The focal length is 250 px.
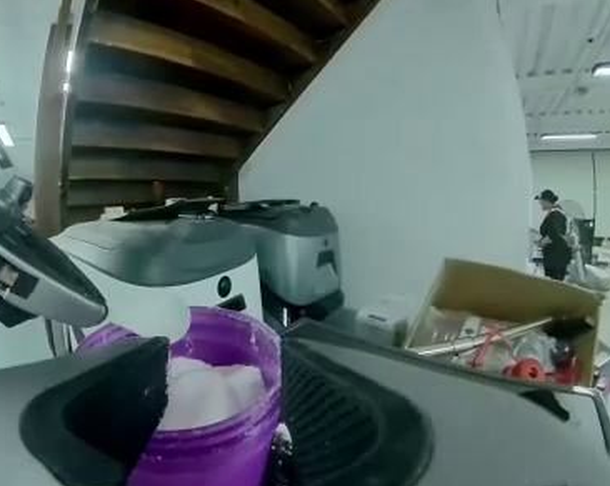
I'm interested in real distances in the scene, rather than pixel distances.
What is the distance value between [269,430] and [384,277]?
1330mm

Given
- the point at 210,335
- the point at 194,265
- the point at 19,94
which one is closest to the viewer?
the point at 210,335

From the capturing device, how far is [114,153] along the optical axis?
3.751ft

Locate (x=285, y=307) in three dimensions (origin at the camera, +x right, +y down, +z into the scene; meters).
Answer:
(-0.074, 0.275, 1.089)

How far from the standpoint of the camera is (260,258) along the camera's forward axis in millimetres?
1105

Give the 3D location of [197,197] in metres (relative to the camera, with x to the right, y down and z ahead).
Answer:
(-0.826, -0.359, 1.823)

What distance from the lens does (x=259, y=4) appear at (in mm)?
896

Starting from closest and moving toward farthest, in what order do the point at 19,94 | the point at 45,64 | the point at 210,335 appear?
1. the point at 210,335
2. the point at 45,64
3. the point at 19,94

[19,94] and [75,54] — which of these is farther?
[19,94]

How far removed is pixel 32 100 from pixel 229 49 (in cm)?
287.4

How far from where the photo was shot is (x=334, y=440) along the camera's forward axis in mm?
72

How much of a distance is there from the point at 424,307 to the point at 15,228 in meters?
0.880

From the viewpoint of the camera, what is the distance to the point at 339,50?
1254 millimetres

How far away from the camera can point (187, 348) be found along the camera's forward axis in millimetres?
248

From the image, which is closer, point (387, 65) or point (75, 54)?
point (75, 54)

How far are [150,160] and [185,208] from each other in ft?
3.764

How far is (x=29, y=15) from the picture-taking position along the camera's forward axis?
623 mm

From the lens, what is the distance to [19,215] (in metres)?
0.112

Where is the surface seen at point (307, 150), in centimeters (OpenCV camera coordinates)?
(3.3, -55.6, 150.4)

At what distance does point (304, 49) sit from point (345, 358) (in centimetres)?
155.1

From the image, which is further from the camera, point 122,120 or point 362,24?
point 362,24

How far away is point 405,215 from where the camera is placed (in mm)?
1289

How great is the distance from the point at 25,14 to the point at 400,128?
256.6 cm
